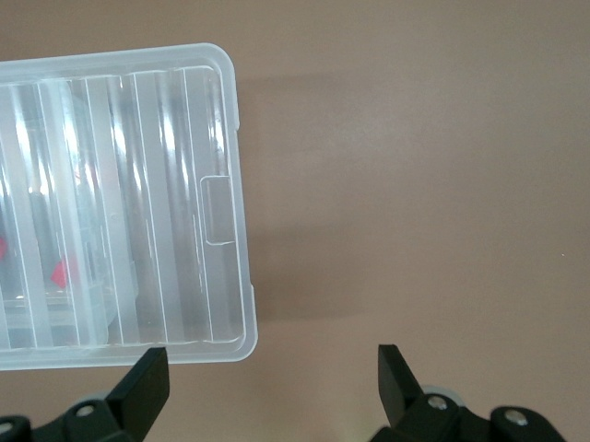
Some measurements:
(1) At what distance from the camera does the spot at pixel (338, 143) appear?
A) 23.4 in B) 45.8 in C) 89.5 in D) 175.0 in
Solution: A
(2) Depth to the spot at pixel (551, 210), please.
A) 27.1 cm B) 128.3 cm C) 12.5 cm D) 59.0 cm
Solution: D
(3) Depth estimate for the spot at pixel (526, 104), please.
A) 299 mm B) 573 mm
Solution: B
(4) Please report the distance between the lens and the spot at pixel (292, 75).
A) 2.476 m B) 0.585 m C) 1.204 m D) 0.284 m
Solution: B
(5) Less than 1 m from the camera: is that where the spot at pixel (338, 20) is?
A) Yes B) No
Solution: A
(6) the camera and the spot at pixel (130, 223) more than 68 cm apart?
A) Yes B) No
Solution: B
